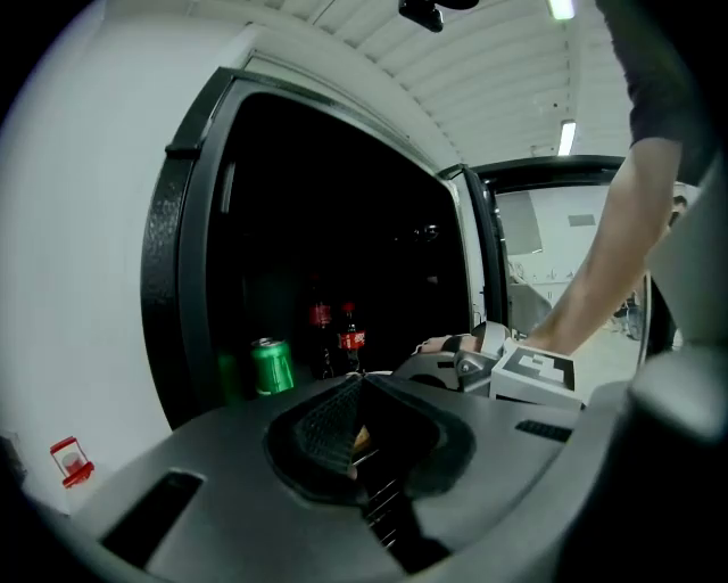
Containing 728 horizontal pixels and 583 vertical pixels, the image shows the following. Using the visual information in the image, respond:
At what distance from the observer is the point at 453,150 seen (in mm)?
2234

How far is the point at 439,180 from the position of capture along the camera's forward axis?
23.8cm

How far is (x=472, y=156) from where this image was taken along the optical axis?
235.7 cm

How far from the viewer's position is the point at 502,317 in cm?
22.6

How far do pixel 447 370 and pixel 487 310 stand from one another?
0.159m

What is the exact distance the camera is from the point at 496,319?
0.751ft

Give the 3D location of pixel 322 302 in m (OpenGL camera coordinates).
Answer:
(-0.100, -0.031, -0.403)

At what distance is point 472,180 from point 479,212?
0.193 ft

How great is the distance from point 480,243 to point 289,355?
35.9 cm

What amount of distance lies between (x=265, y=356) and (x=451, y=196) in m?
0.402

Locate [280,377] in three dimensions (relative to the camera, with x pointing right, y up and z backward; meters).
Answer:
(-0.128, -0.135, -0.231)

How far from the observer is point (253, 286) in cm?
34.3

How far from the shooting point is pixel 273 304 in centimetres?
37.1

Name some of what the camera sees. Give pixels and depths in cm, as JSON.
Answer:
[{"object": "green can", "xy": [272, 363], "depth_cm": 22.9}]

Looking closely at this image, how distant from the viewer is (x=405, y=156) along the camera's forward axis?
0.186 meters
